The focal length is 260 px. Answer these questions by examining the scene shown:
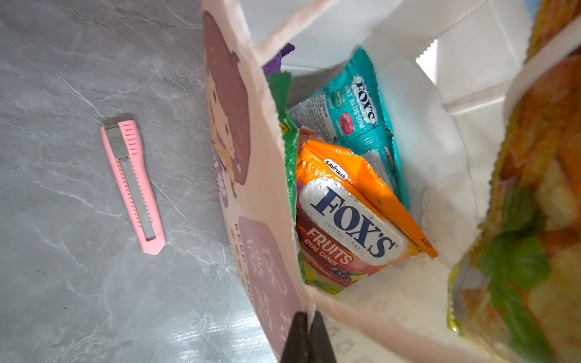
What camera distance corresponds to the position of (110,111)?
0.306m

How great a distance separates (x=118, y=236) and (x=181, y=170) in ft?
0.310

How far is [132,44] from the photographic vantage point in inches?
12.36

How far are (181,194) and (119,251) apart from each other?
3.41 inches

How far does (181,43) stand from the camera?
328 millimetres

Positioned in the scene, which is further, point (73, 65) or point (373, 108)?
point (73, 65)

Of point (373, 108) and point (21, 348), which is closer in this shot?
point (373, 108)

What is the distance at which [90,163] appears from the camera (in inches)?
11.82

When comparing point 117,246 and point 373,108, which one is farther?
point 117,246

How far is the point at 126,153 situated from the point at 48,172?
3.03 inches

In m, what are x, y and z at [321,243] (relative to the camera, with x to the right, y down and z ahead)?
(0.025, 0.046, 0.208)

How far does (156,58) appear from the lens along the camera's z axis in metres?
0.320

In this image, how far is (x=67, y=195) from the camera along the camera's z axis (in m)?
0.294

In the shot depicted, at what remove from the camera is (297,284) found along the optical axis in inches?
3.50

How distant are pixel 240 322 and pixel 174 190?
0.176 meters

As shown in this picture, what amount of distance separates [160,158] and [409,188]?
10.89 inches

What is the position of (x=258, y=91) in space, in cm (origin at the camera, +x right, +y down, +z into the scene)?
(-0.9, -2.6, 8.0)

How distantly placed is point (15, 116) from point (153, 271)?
0.669 ft

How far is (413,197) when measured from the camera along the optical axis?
8.38 inches

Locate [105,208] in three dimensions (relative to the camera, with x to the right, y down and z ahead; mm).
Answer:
(-204, 28, 302)

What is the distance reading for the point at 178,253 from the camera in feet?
1.049
